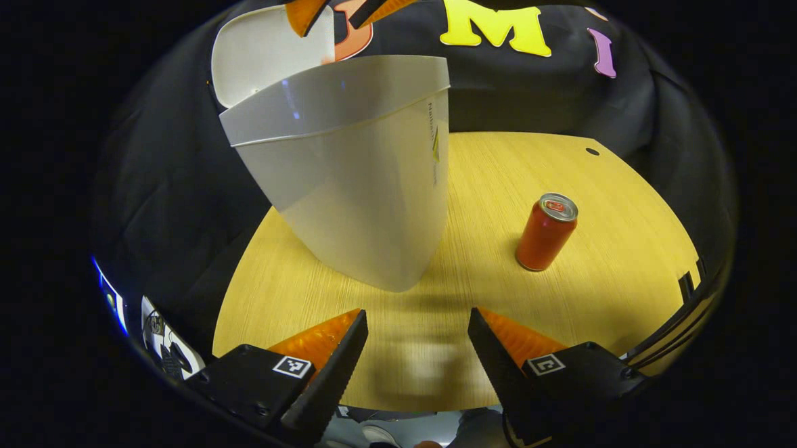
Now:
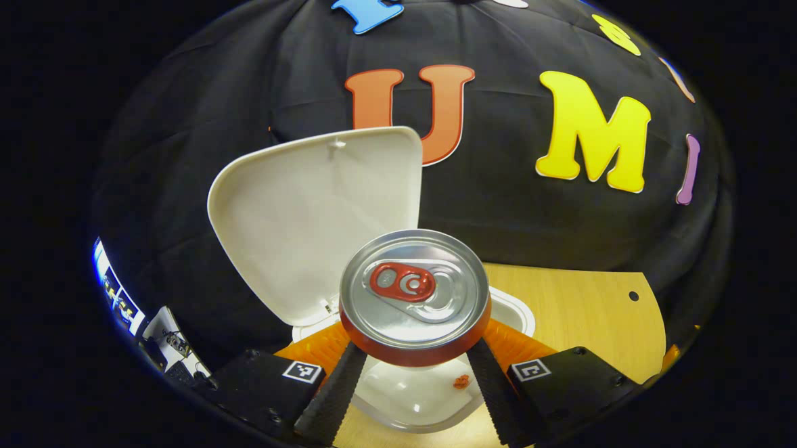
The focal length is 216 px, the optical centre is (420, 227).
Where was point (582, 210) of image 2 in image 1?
[497, 70]
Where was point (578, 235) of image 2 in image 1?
[504, 93]
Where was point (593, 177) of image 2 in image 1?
[496, 43]
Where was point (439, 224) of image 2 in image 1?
hidden
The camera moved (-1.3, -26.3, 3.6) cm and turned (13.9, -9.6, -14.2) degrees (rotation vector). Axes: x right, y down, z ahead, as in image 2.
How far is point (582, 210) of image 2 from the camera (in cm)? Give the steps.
Same point in image 1: (497, 70)
Lens distortion: too large to triangulate
Estimated depth ≈ 43.3 cm
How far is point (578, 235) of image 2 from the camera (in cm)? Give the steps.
Same point in image 1: (504, 93)
Lens distortion: too large to triangulate
Estimated depth ≈ 47.3 cm
